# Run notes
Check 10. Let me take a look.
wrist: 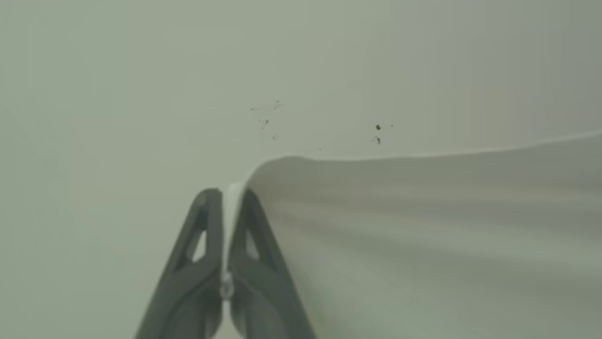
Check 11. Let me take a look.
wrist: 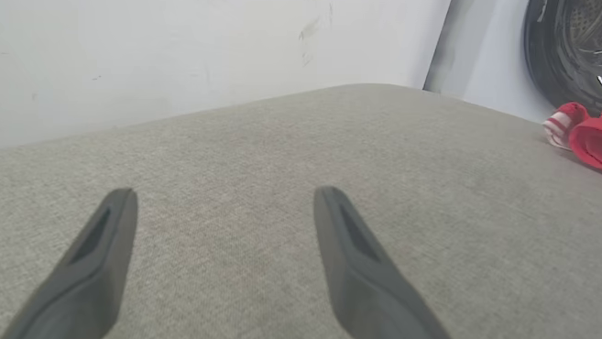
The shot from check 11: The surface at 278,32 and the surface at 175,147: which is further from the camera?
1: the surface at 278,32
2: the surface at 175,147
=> 1
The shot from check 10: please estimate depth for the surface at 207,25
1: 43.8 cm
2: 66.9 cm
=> 1
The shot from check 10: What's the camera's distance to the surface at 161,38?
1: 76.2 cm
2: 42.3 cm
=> 2
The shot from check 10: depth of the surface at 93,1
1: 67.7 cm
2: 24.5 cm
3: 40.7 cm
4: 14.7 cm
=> 3
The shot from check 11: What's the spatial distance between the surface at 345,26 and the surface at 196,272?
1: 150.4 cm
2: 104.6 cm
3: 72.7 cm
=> 3
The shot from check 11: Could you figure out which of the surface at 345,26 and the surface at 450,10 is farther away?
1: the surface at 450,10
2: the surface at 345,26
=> 1
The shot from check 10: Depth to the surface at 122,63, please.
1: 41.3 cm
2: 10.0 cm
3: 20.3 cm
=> 1
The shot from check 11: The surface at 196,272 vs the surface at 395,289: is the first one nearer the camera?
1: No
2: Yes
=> 1
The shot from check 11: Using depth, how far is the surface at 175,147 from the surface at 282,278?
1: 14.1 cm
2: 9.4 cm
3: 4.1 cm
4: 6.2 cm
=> 1
